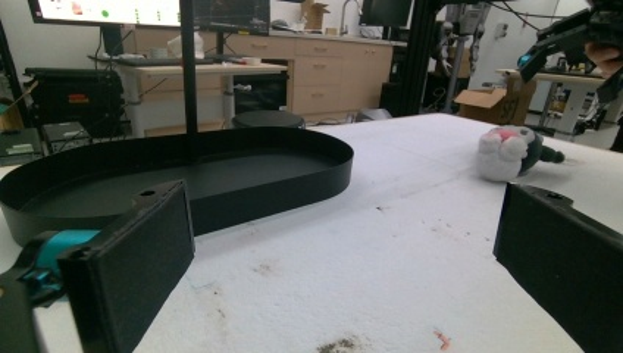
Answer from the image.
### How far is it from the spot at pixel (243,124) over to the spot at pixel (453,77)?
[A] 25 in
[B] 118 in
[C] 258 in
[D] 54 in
[B] 118 in

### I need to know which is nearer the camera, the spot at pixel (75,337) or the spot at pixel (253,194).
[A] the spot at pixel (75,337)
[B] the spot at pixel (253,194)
[A] the spot at pixel (75,337)

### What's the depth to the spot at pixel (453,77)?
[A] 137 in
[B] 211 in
[A] 137 in

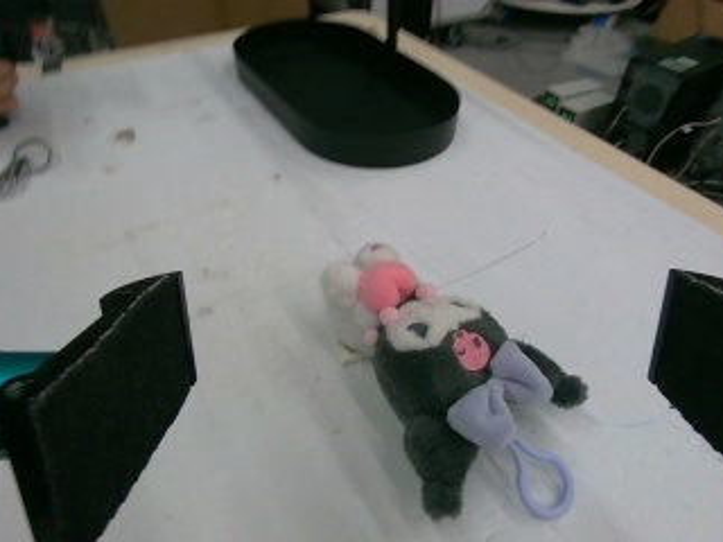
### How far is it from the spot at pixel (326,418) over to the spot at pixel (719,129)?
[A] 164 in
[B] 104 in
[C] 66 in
[C] 66 in

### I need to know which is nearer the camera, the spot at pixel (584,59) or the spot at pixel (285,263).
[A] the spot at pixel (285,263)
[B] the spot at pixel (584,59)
[A] the spot at pixel (285,263)

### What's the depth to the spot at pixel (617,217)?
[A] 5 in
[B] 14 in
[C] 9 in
[B] 14 in

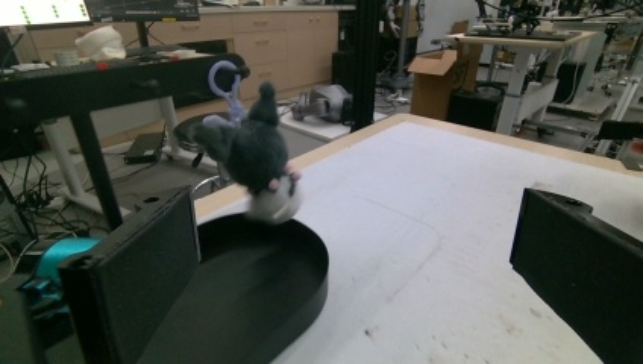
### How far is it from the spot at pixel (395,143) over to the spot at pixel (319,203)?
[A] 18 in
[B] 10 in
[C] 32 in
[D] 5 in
[B] 10 in

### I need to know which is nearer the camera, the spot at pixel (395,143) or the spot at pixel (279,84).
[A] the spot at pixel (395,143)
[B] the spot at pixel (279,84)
[A] the spot at pixel (395,143)

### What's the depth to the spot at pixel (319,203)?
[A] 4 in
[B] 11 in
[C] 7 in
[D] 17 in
[D] 17 in

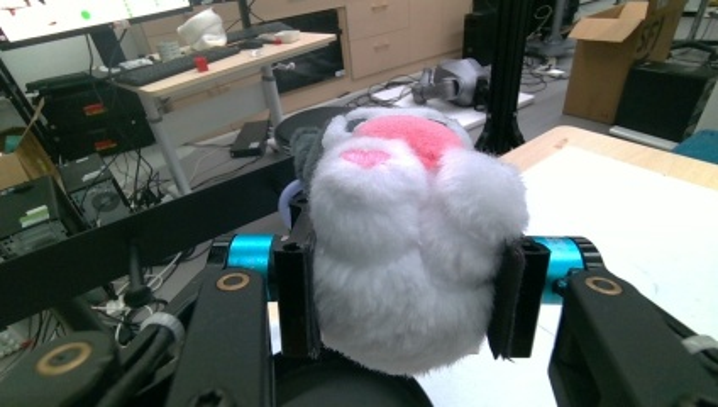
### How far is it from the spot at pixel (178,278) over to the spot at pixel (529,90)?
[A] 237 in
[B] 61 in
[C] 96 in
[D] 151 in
[C] 96 in

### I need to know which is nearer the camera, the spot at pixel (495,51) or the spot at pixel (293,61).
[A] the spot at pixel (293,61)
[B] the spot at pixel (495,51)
[B] the spot at pixel (495,51)

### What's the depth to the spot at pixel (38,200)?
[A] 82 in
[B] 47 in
[B] 47 in

